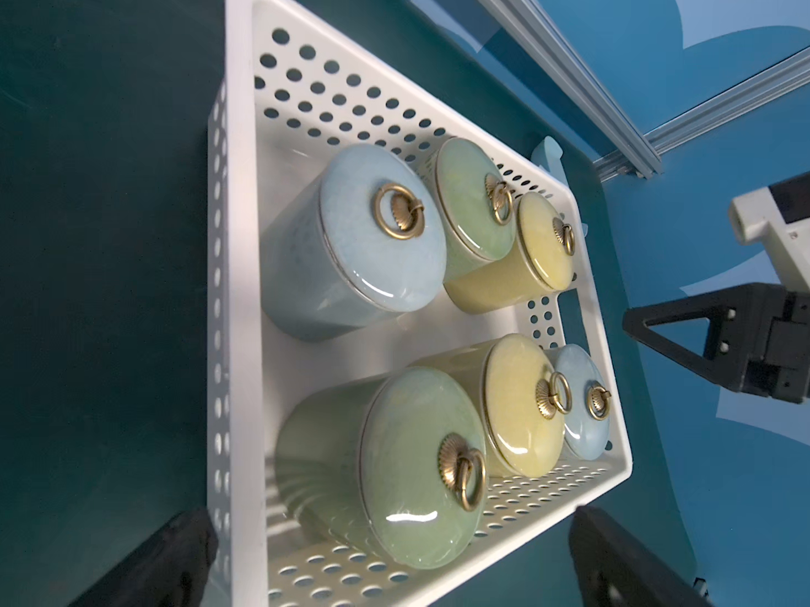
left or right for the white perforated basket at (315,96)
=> Should be left.
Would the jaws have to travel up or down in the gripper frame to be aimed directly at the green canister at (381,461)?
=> In the end effector's frame, pointing straight at the green canister at (381,461) requires the gripper to move down.
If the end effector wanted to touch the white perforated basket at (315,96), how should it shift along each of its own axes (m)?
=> Move the gripper 0.046 metres left, 0.091 metres up and 0.178 metres forward.
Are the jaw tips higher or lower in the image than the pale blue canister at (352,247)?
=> In the image, the jaw tips appear lower than the pale blue canister at (352,247).
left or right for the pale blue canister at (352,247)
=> Should be left.
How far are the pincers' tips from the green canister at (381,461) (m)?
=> Close to 0.042 metres.
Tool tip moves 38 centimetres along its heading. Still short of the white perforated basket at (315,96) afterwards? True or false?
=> False
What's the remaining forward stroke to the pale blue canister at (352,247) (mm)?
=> About 81 millimetres, forward only.
